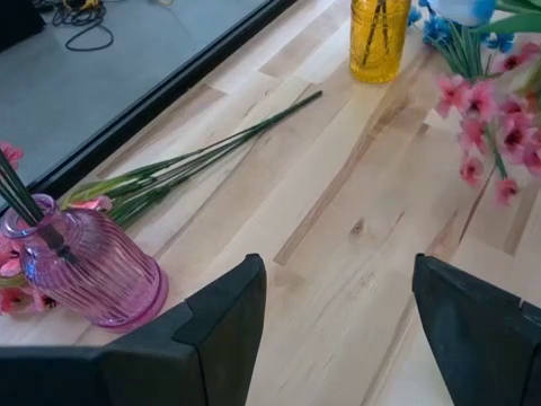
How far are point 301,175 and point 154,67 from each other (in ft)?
6.05

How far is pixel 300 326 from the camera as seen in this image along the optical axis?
285 millimetres

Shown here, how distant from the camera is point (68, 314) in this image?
0.32 metres

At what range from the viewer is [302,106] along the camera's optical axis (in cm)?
42.8

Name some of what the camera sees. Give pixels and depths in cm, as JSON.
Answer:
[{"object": "yellow vase", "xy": [381, 40], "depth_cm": 39.6}, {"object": "pink vase", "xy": [86, 271], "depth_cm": 23.2}, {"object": "pink blossoms", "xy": [514, 125], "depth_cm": 24.8}]

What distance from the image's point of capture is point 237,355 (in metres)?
0.08

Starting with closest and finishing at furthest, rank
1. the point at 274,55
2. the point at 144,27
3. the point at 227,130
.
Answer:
the point at 227,130
the point at 274,55
the point at 144,27

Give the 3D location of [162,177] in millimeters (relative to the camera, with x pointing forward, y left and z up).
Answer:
(384, 108, 26)

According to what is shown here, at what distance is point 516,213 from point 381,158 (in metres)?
0.14

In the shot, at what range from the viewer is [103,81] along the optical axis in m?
1.95

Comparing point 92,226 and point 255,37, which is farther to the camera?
point 255,37

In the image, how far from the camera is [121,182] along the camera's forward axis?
0.37 meters

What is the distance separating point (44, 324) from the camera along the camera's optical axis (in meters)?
0.32

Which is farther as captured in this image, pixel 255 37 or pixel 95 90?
pixel 95 90

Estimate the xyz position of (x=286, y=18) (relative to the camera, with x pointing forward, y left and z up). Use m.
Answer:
(0.537, -0.025, 0.271)

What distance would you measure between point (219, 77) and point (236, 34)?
0.08 meters

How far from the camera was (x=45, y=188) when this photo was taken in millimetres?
390

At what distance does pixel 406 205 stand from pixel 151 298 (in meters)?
0.23
